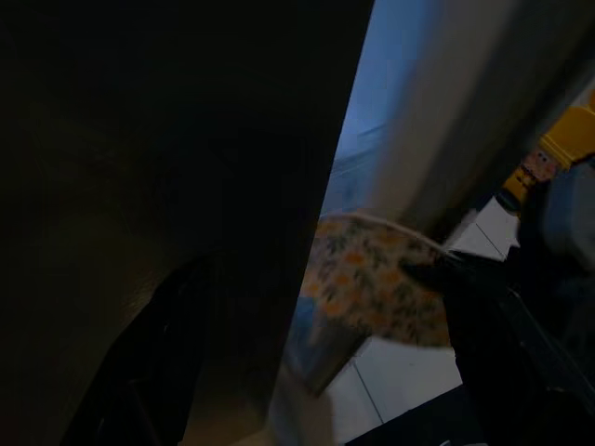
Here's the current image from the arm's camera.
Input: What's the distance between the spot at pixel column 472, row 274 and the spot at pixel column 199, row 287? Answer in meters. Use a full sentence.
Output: The segment joining the spot at pixel column 472, row 274 and the spot at pixel column 199, row 287 has a length of 0.073 m.
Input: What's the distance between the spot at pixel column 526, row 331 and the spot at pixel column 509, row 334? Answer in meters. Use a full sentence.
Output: The segment joining the spot at pixel column 526, row 331 and the spot at pixel column 509, row 334 has a length of 0.003 m.
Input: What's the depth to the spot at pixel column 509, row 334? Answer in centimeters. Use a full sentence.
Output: The distance between the lens and the spot at pixel column 509, row 334 is 7.1 cm.
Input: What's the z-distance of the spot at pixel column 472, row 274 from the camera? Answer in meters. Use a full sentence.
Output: The range from the camera to the spot at pixel column 472, row 274 is 0.090 m.
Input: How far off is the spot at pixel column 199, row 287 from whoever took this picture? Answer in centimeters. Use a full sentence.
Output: From where the picture was taken, the spot at pixel column 199, row 287 is about 10.7 cm away.
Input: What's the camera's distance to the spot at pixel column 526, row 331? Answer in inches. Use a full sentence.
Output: From where the picture was taken, the spot at pixel column 526, row 331 is about 2.8 in away.
